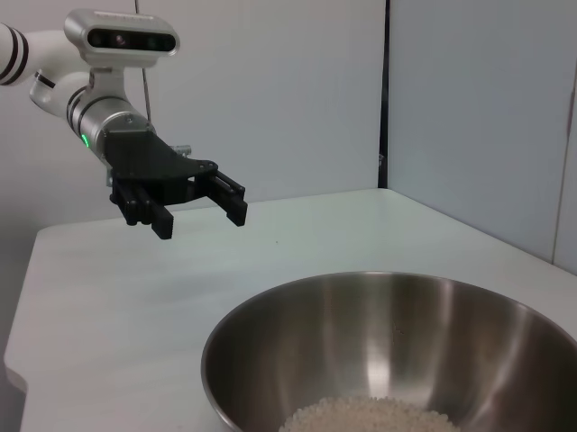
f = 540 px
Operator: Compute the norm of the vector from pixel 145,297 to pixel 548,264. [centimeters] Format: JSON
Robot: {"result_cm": 48.0}
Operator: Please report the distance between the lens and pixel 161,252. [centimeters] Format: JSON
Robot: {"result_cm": 72.8}
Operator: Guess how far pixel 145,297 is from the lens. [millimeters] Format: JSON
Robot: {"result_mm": 598}
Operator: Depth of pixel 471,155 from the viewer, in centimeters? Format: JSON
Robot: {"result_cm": 78.8}
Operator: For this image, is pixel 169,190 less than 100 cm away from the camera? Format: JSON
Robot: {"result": true}
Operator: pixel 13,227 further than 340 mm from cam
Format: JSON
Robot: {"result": true}
